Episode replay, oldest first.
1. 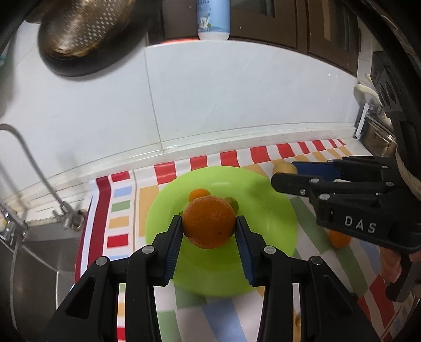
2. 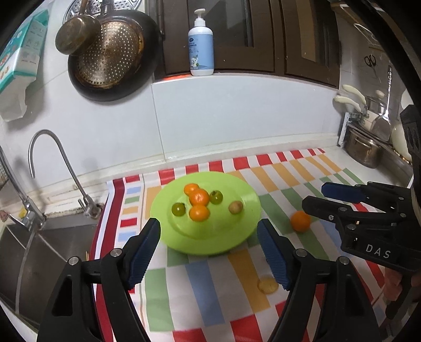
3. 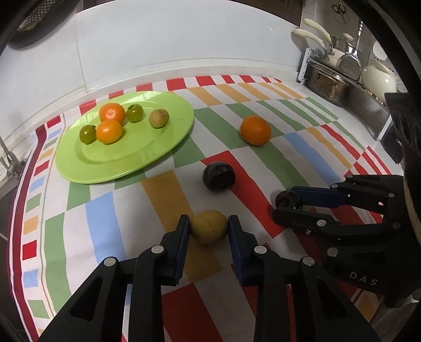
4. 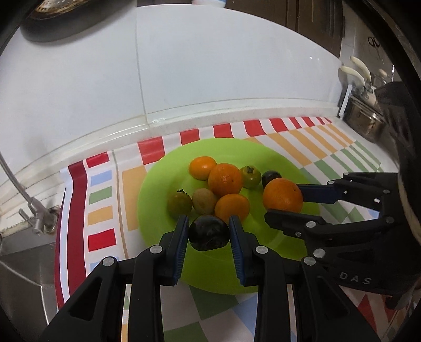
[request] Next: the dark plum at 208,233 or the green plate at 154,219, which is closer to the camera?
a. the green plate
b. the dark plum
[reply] b
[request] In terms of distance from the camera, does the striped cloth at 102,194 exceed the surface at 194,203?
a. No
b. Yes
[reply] b
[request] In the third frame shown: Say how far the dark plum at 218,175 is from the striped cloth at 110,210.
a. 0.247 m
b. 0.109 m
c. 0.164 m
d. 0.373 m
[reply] b
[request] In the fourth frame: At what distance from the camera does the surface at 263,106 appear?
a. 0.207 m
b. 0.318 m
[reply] b
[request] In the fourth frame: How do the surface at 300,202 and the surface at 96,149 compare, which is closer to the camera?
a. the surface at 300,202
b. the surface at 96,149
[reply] a
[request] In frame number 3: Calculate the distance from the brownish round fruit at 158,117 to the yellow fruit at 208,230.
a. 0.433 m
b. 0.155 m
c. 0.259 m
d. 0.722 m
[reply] b
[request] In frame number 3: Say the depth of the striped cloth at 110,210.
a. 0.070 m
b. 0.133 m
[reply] b
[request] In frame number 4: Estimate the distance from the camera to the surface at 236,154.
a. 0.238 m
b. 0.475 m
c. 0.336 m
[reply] a
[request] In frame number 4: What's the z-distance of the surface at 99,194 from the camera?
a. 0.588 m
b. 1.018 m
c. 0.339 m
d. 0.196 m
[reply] d
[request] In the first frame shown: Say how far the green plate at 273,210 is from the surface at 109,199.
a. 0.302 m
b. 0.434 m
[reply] a
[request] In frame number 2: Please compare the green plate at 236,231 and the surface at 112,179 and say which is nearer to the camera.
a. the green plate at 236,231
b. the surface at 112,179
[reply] a
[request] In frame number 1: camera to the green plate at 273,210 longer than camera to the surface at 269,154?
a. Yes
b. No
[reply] b
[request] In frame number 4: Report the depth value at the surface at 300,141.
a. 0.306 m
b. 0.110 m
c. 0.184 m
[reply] a
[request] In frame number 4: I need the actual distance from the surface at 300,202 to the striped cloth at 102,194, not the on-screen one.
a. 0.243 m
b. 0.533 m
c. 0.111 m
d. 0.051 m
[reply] a
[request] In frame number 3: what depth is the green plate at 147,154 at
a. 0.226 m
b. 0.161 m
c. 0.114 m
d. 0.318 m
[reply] b
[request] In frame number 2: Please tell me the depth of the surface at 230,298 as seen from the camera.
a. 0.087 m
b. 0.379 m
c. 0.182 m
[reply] c
